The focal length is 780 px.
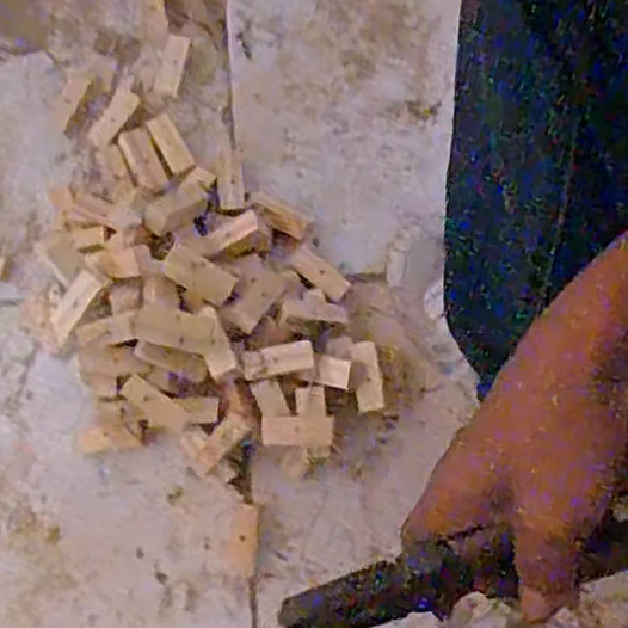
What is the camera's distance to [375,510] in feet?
1.960

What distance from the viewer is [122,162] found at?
63.3 cm

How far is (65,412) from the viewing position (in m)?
0.618

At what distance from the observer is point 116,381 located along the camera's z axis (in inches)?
22.86

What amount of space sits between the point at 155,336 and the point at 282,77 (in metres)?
0.258

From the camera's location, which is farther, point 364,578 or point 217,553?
point 217,553

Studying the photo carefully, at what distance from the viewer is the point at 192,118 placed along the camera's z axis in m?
0.652

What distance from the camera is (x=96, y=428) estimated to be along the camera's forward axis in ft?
1.968

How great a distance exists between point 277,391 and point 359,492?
0.343ft

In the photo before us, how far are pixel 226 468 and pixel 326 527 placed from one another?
0.089 meters

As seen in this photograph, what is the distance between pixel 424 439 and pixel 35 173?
38.5cm

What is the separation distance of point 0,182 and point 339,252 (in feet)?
0.943

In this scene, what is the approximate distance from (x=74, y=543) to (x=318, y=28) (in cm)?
46.6

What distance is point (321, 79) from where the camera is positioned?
0.665m

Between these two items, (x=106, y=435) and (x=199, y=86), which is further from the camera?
(x=199, y=86)

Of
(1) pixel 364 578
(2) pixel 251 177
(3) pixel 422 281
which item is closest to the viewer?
(1) pixel 364 578

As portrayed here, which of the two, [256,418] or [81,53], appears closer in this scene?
[256,418]

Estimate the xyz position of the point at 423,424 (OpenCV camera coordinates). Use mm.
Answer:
(84, 85, 599)

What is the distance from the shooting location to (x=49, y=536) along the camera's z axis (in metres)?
0.600

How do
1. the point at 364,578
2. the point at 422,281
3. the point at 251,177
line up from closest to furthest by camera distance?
the point at 364,578
the point at 422,281
the point at 251,177

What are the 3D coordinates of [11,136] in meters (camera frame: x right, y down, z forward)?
(-0.254, -0.149, 0.661)

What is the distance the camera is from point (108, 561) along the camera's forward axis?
59.4 centimetres

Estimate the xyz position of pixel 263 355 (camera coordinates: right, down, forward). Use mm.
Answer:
(-37, 30, 568)
